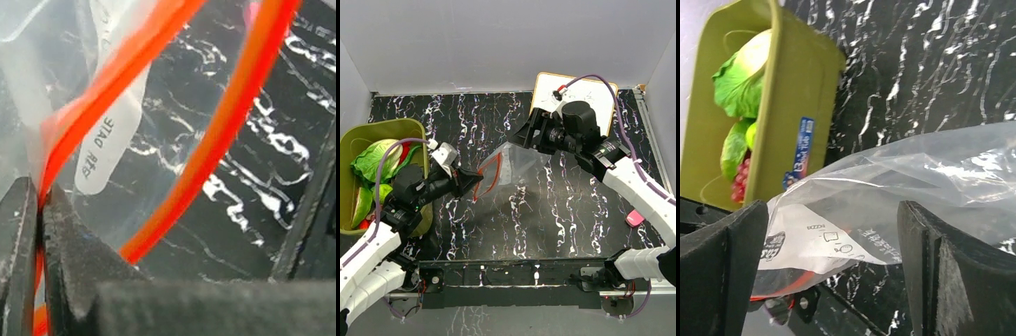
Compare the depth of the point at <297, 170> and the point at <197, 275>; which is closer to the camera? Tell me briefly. The point at <197, 275>, by the look of it.
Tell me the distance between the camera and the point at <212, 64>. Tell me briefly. Maybe 0.550 m.
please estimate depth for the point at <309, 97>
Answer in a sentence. The camera is 0.597 m from the point at <309, 97>.
